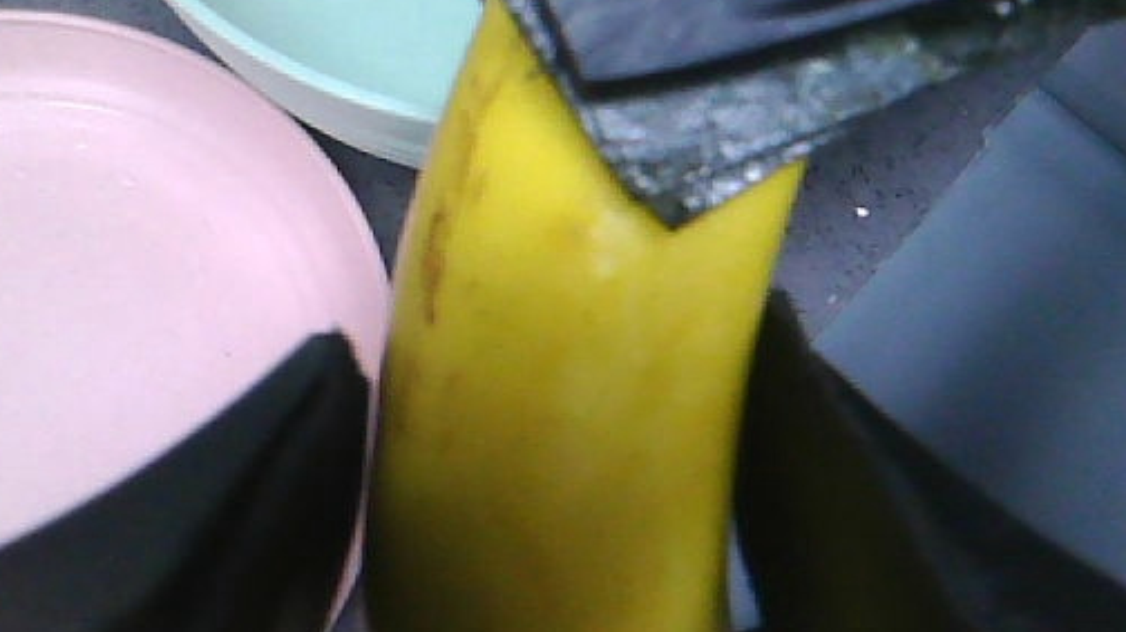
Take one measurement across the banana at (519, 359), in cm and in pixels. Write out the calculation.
Real size ≈ 3.6 cm
Opposite edges: (388, 349), (745, 377)
Apparent size = √((745 − 388)² + (377 − 349)²) = 358 px
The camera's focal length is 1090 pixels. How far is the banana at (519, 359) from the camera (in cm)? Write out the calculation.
Distance from the camera = focal length × real size / apparent size = 1090 × 3.6 / 358 = 11.0 cm
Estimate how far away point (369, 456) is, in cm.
11.9
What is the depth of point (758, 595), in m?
0.12
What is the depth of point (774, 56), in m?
0.10
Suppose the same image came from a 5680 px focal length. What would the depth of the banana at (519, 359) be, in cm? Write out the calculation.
Distance from the camera = focal length × real size / apparent size = 5680 × 3.6 / 358 = 57.1 cm
